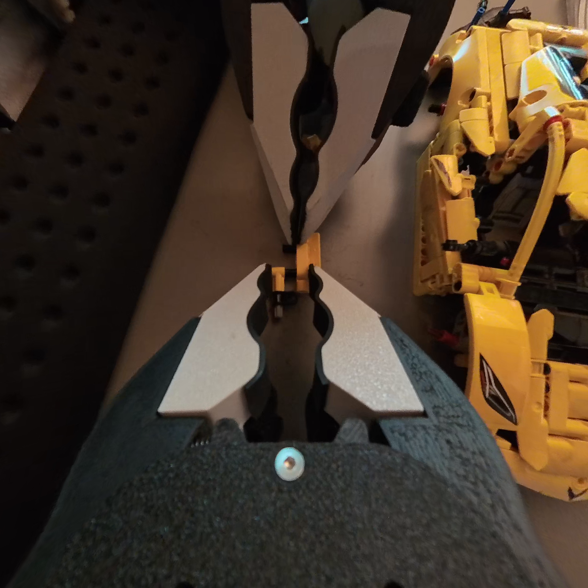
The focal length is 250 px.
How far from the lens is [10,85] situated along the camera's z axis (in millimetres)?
158

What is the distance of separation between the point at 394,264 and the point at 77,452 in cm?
20.3

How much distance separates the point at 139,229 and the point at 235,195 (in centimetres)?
6.3

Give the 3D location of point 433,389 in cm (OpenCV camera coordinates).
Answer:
(3.9, 2.6, 6.8)

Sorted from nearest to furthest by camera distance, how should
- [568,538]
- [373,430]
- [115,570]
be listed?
[115,570] → [373,430] → [568,538]

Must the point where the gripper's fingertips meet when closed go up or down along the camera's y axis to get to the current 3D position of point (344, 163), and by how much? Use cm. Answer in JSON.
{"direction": "up", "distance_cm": 4.8}

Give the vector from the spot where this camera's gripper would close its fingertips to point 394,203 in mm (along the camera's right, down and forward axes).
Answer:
(71, -48, 20)

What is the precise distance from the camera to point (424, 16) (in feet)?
0.305

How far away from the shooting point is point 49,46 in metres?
0.173

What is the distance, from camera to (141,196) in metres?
0.145

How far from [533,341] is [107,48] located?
0.297 metres

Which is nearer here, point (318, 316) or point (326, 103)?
point (318, 316)

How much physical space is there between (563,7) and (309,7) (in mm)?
295

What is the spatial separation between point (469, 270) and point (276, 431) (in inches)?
5.03

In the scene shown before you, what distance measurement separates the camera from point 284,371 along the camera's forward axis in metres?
0.143

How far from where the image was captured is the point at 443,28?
0.094 m

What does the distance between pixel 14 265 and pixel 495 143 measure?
258 mm

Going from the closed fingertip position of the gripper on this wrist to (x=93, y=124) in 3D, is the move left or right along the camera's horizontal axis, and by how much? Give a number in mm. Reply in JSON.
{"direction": "left", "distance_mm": 120}

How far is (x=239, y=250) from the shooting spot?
158 millimetres

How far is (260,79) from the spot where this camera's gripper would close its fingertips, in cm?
9.2

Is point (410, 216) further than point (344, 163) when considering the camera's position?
Yes

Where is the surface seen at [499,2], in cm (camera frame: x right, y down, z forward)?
(18.5, -26.3, 22.3)

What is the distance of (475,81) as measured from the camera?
13.9 cm

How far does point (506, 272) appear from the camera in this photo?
117mm

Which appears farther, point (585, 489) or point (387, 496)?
point (585, 489)

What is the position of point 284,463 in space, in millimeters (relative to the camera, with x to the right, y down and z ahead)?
(-2, 35, 52)

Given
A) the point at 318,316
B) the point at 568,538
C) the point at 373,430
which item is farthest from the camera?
the point at 568,538
